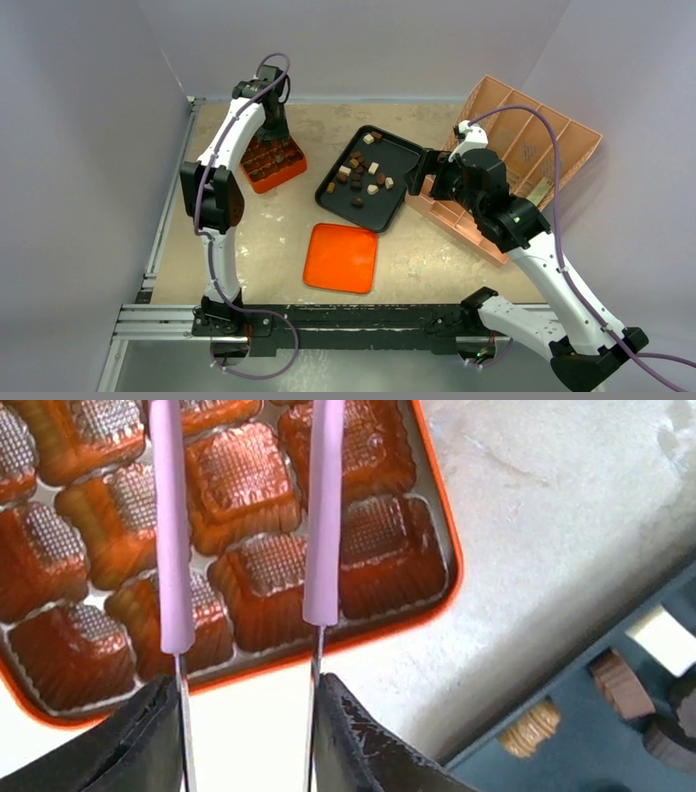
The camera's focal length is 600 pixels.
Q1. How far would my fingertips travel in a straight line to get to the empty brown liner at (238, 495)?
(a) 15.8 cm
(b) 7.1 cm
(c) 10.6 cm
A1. c

